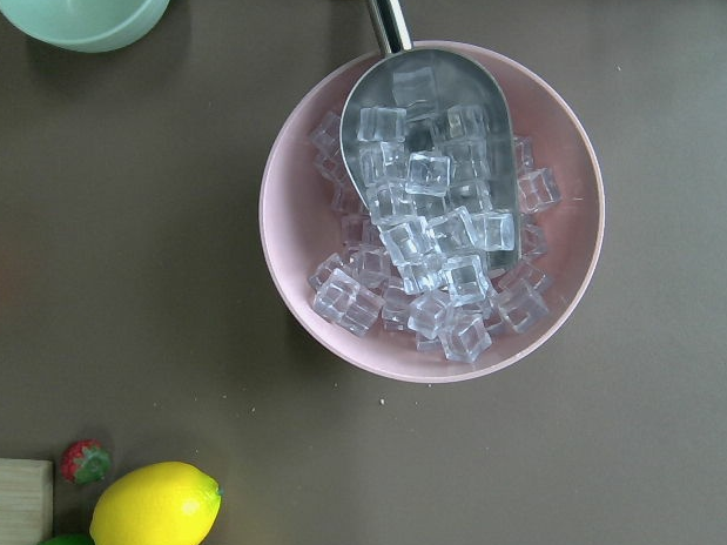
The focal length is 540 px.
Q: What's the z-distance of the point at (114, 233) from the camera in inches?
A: 16.6 inches.
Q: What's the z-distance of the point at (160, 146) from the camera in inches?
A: 16.6 inches.
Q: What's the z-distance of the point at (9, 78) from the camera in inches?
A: 17.0 inches.
